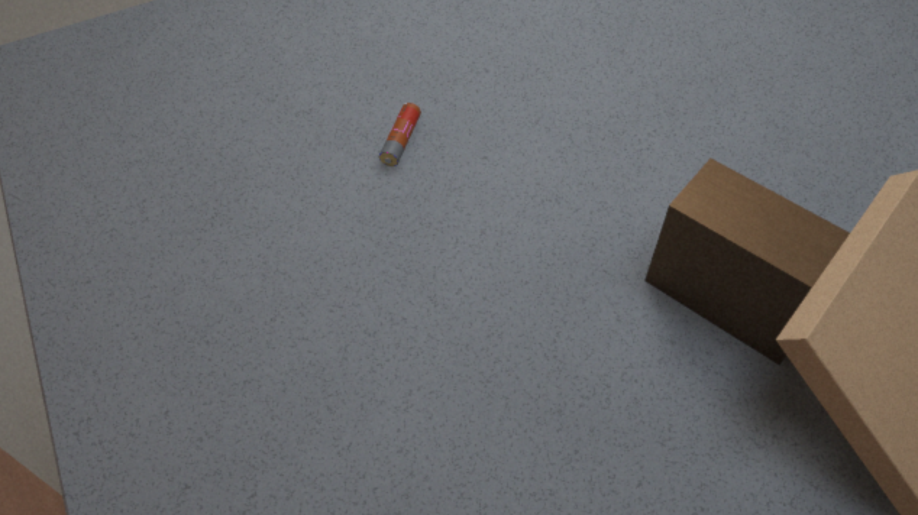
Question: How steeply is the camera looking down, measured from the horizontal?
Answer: approximately 55 deg

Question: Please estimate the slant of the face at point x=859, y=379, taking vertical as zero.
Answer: approximately 52 deg

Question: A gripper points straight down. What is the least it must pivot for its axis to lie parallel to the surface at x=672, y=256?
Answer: approximately 0 deg

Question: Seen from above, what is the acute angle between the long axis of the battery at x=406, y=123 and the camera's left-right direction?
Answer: approximately 73 deg

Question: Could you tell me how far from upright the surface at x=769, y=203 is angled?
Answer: approximately 90 deg

